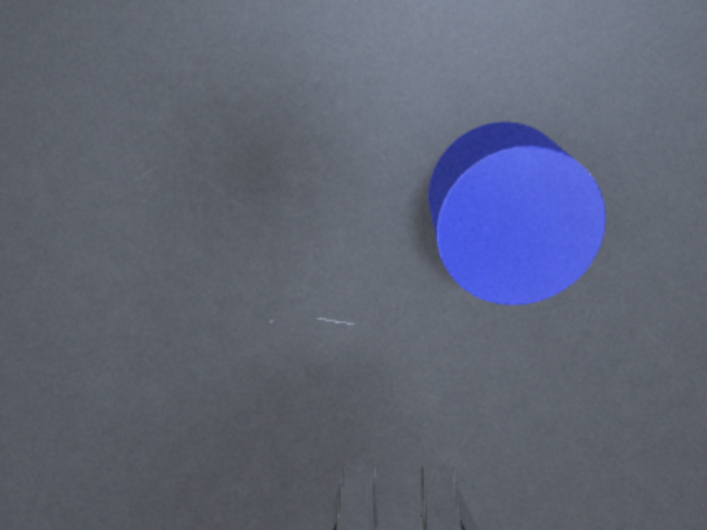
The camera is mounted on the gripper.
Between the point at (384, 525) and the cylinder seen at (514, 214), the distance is 6 inches.
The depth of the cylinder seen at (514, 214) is 6 inches.
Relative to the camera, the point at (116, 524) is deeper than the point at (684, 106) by 3 inches.
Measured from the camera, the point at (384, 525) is 9 inches away.
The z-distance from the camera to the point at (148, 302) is 8 inches.
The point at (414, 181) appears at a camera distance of 7 inches.
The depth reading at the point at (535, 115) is 6 inches.
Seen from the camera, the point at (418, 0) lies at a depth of 6 inches.
